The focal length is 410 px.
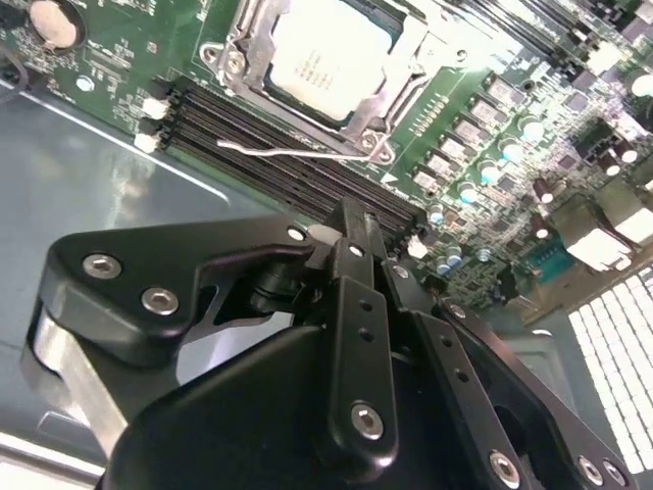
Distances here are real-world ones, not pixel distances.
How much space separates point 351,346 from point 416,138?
145mm

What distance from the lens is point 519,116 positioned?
0.182m

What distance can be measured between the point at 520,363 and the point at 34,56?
24.8cm

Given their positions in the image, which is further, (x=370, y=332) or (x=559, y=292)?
(x=559, y=292)

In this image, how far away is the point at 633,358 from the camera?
6.58 inches

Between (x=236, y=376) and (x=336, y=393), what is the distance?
17 mm

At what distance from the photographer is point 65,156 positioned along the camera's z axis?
0.192 m

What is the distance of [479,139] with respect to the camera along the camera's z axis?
0.627ft

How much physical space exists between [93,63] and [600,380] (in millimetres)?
278

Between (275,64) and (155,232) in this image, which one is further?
(275,64)

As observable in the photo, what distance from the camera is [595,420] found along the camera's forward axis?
16.9cm

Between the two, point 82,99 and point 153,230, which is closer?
point 153,230

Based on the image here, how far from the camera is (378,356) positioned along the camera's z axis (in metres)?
0.077

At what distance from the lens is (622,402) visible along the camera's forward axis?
0.164m

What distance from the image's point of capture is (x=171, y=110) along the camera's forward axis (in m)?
0.191

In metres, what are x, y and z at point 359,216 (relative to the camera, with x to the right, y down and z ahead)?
(0.013, -0.009, 0.147)

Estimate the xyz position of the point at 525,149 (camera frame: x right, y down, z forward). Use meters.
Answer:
(0.096, -0.044, 0.191)
